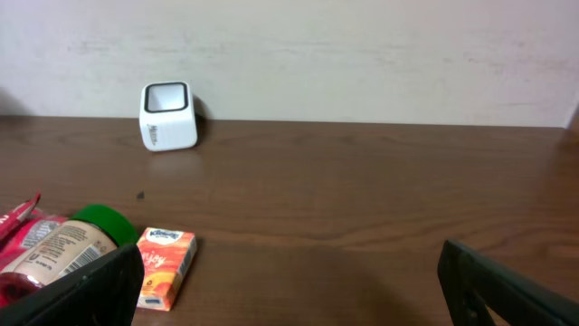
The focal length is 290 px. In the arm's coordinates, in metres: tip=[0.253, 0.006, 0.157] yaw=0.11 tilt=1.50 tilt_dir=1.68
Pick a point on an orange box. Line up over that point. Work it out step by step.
Orange box: at (167, 247)
Where the gripper would land: below the image
Offset right in the image ≈ -0.117 m
Offset up in the image ≈ 0.138 m
Image right, in the arm's axes = (cos(yaw), sin(yaw)) = (cos(0.11), sin(0.11)) = (0.994, 0.110)
Image up, in the arm's axes = (-sin(yaw), cos(yaw)) = (-0.110, 0.994)
Move = offset right × image right + offset up × image up = -0.117 × (0.994, 0.110) + 0.138 × (-0.110, 0.994) = (-0.131, 0.124) m
New position = tip + move = (0.253, 0.006) + (-0.131, 0.124) = (0.122, 0.130) m
Distance to move = √((-0.131)² + 0.124²) = 0.180 m
Lined up before the move (within 0.02 m)? 0.180 ≥ 0.02, so no
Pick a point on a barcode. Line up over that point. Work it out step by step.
Barcode: at (81, 258)
Where the gripper would land: below the image
Offset right in the image ≈ -0.167 m
Offset up in the image ≈ 0.099 m
Image right, in the arm's axes = (cos(yaw), sin(yaw)) = (cos(0.11), sin(0.11)) = (0.994, 0.110)
Image up, in the arm's axes = (-sin(yaw), cos(yaw)) = (-0.110, 0.994)
Move = offset right × image right + offset up × image up = -0.167 × (0.994, 0.110) + 0.099 × (-0.110, 0.994) = (-0.177, 0.080) m
New position = tip + move = (0.253, 0.006) + (-0.177, 0.080) = (0.076, 0.086) m
Distance to move = √((-0.177)² + 0.080²) = 0.194 m
Lined up before the move (within 0.02 m)? 0.194 ≥ 0.02, so no
